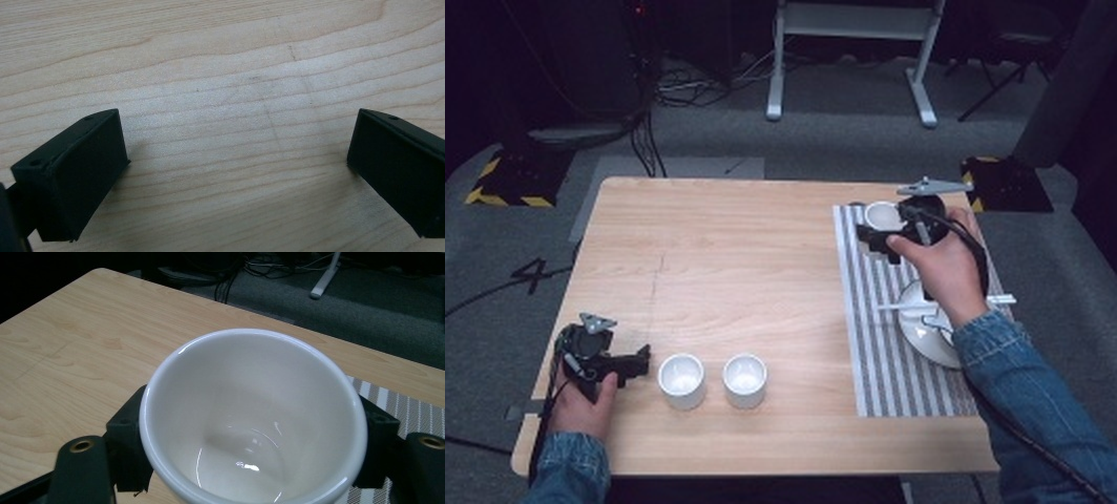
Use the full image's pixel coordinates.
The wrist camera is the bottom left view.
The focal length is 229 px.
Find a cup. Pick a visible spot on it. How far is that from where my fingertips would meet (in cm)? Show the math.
Where the fingertips would meet: at (240, 391), depth ≈ 11.2 cm
Cup: at (251, 415), depth ≈ 10.9 cm
Forward = object depth − fingertip depth = 10.9 − 11.2 = -0.3 cm
Right of the fingertips ≈ 0.5 cm
Down from the fingertips ≈ 1.1 cm
Total distance = √(forward² + right² + down²) = √((-0.3)² + 0.5² + 1.1²) = 1.2 cm
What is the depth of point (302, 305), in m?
1.506
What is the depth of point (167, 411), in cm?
8.2
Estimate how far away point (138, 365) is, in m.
0.354
